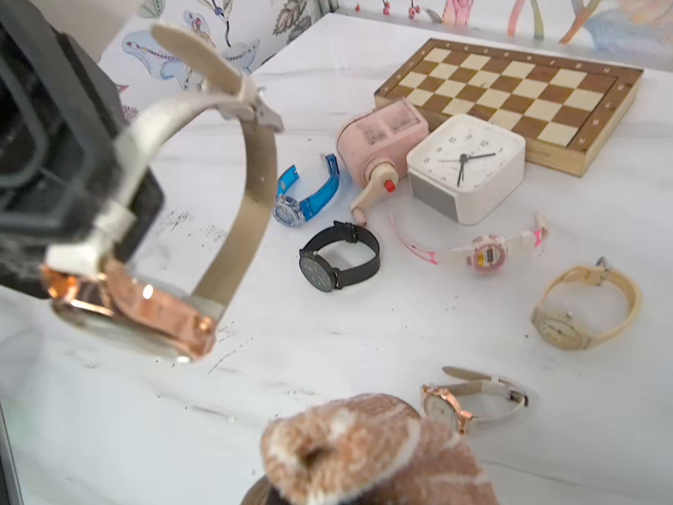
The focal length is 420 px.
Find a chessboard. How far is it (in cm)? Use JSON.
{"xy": [558, 99], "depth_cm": 41.5}
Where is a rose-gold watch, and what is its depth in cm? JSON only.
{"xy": [442, 405], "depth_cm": 29.4}
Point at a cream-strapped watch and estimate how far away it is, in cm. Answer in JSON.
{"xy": [566, 333], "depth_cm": 29.9}
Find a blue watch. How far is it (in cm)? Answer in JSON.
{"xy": [292, 213], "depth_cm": 45.1}
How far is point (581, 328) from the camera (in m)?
0.292
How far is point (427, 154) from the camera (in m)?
0.414
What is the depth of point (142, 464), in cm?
35.0
